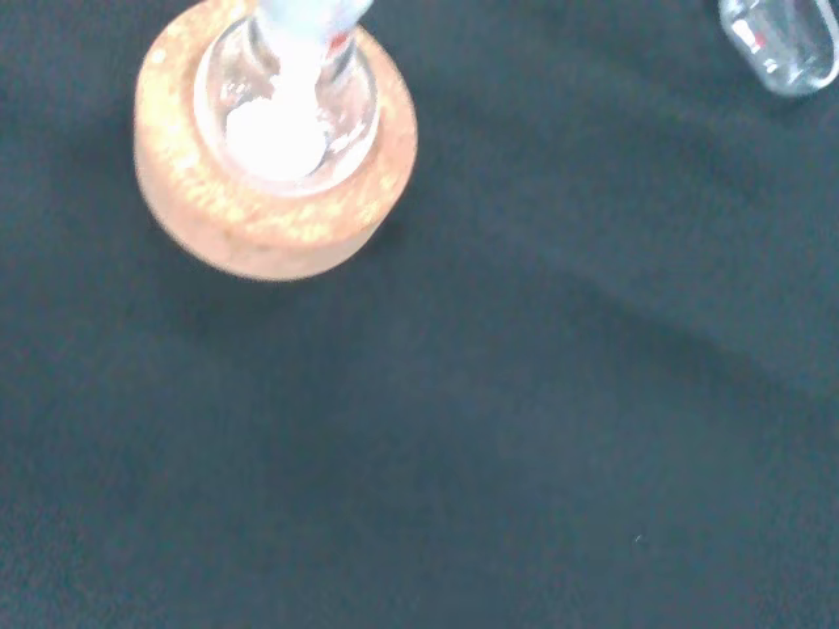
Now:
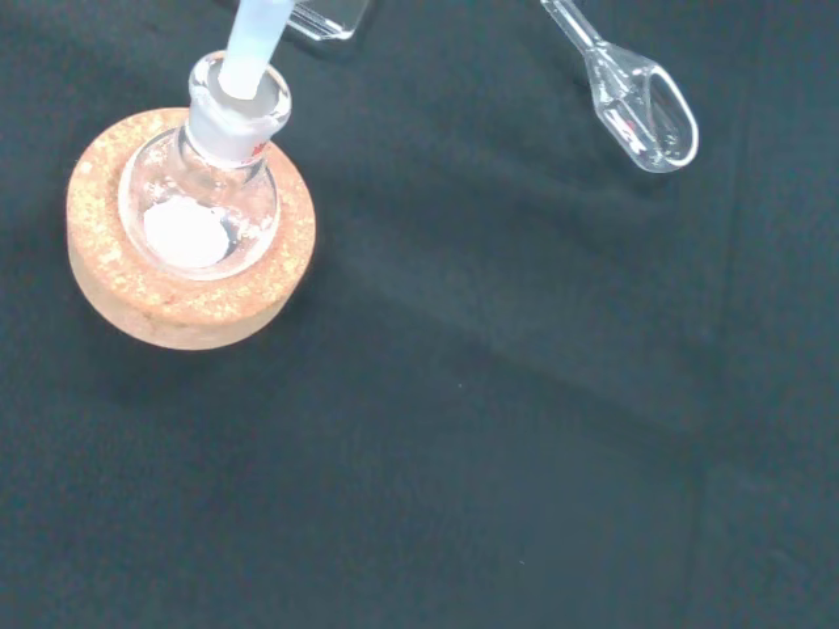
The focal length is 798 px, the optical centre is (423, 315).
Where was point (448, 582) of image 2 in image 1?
[558, 555]
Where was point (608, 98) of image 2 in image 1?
[737, 7]
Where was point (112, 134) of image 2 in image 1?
[188, 18]
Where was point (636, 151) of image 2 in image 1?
[767, 69]
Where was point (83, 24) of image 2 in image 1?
out of view
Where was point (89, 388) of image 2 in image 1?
[158, 320]
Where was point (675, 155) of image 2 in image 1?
[814, 74]
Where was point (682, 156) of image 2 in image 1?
[822, 76]
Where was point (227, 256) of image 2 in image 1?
[317, 168]
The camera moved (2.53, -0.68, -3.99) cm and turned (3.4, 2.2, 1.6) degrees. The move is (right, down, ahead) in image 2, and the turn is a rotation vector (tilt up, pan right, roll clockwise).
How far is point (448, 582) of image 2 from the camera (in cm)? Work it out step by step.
Match in image 1: (558, 555)
Lens distortion: small
With the camera's turn undone = (558, 555) rotated by (-3.4, -2.2, -1.6) degrees = (536, 602)
Shift in x = 536 - 448 = 88 px
Pixels from centre = 536 - 423 = 113 px
Depth = (focal length · move right - pixels from centre · move ahead) / shift = (798 · 2.53 - 113 · (-3.99)) / 88 = (2018.94 - (-450.87)) / 88 = 2469.81 / 88 = 28.1 cm
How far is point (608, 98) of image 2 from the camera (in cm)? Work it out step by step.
Match in image 1: (737, 7)
Lens distortion: small
With the camera's turn undone = (737, 7) rotated by (-3.4, -2.2, -1.6) degrees = (688, 56)
Shift in x = 688 - 608 = 80 px
Pixels from centre = 688 - 423 = 265 px
Depth = (focal length · move right - pixels from centre · move ahead) / shift = (798 · 2.53 - 265 · (-3.99)) / 80 = (2018.94 - (-1057.35)) / 80 = 3076.29 / 80 = 38.5 cm
